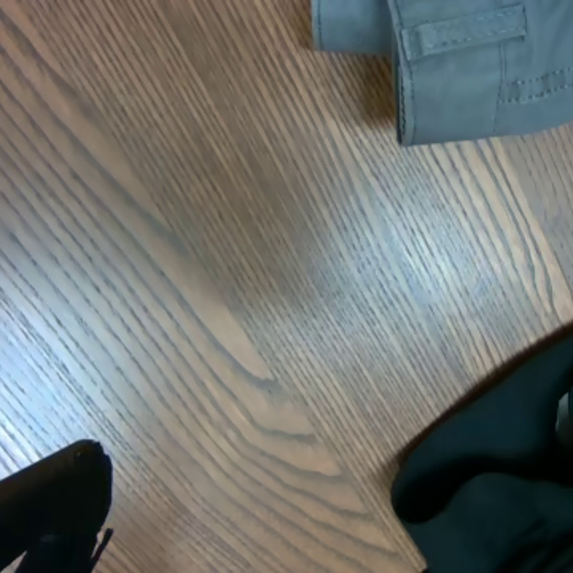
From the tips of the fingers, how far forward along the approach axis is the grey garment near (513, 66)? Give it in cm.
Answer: 13.6 centimetres
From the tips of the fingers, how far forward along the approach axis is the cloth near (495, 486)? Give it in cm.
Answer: 13.5 centimetres
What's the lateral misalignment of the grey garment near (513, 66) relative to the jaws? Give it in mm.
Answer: right: 57 millimetres
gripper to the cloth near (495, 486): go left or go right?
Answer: right
